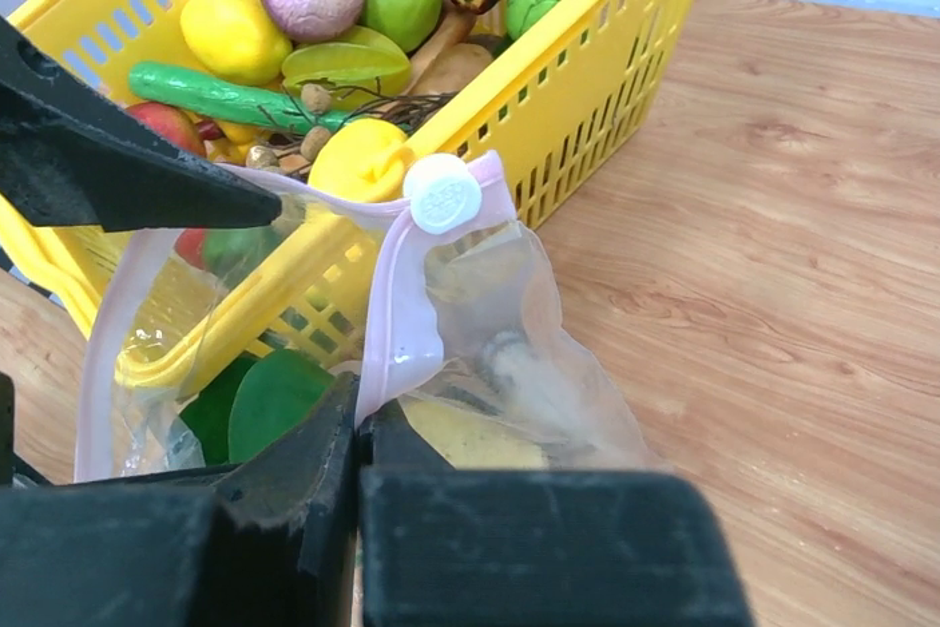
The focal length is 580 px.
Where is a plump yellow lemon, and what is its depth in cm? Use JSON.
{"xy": [240, 46], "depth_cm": 41.6}
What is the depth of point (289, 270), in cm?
24.6
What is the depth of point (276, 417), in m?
0.244
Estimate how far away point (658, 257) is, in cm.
45.7
